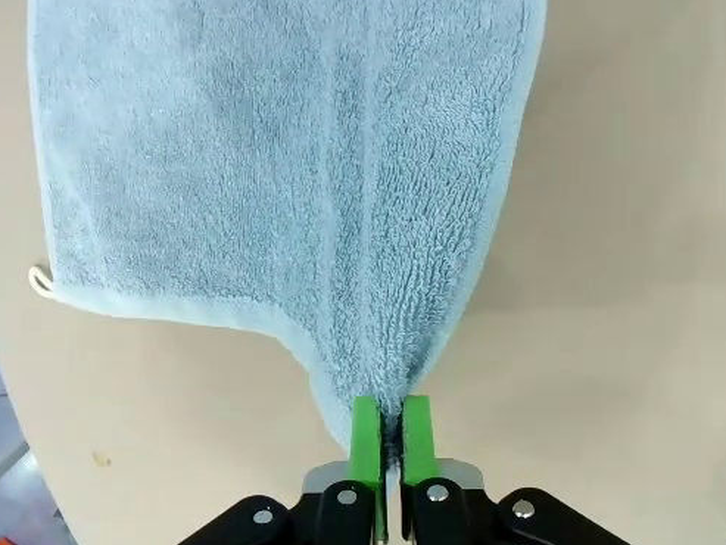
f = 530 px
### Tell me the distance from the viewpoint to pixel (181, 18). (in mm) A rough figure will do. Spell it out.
two hundred forty-seven millimetres

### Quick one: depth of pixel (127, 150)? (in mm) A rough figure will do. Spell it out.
two hundred eighty-one millimetres

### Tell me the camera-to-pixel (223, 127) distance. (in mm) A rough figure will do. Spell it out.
two hundred sixty-four millimetres

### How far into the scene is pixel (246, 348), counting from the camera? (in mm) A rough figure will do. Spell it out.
three hundred ten millimetres

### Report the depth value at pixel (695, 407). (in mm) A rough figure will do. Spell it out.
two hundred fifty-eight millimetres

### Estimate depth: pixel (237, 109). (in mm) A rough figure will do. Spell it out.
two hundred fifty-eight millimetres

